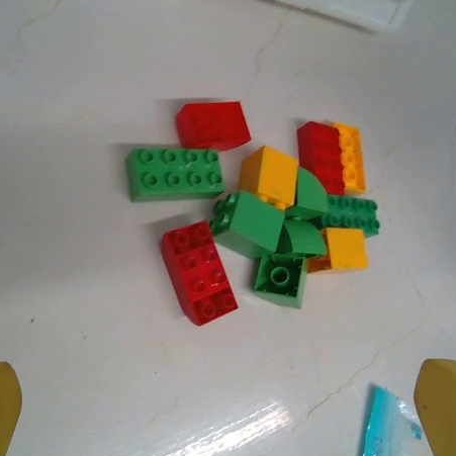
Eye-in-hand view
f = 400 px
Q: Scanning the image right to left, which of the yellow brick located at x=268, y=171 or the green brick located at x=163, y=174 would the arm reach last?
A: The green brick.
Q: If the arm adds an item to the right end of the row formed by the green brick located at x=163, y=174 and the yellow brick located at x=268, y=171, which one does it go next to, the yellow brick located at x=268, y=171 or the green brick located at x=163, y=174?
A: The yellow brick.
